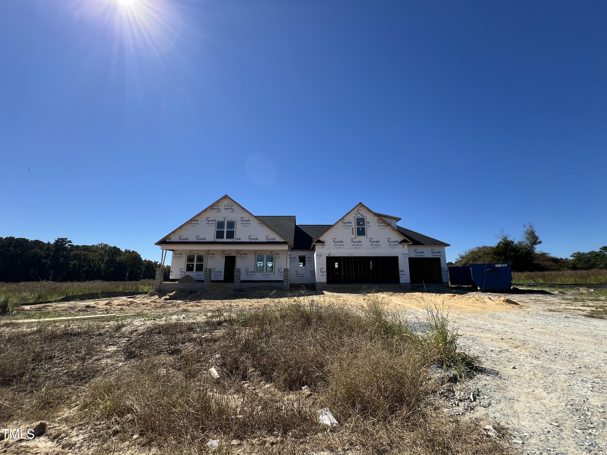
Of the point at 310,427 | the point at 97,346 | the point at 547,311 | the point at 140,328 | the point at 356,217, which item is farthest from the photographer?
the point at 356,217

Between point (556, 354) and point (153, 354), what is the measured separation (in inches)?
339

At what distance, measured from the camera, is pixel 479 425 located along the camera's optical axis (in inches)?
114

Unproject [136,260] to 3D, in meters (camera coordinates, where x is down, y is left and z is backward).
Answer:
(8.55, 43.80, -65.38)

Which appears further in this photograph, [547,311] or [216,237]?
[216,237]

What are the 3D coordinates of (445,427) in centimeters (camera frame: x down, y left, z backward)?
(225, -159, -281)

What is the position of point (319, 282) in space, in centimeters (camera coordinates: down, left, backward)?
(443, -131, -2017)

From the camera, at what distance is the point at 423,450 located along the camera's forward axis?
246 centimetres

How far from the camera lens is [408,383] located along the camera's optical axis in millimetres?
3566

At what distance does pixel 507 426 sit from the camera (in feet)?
9.48

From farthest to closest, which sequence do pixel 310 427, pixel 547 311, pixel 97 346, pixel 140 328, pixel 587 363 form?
pixel 547 311 > pixel 140 328 > pixel 97 346 > pixel 587 363 > pixel 310 427

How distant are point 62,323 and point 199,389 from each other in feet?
24.8

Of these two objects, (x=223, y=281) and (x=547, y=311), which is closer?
(x=547, y=311)

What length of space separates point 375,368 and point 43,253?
75341 millimetres

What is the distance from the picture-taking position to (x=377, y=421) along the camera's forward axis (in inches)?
122

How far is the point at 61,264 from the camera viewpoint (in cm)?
5572

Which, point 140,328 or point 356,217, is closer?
point 140,328

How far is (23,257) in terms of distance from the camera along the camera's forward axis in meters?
50.9

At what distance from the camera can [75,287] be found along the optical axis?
19.6 meters

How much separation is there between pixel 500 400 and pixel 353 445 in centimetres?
227

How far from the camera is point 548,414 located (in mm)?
3070

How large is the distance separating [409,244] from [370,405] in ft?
63.6

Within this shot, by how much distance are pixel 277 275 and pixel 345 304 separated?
12.4 meters
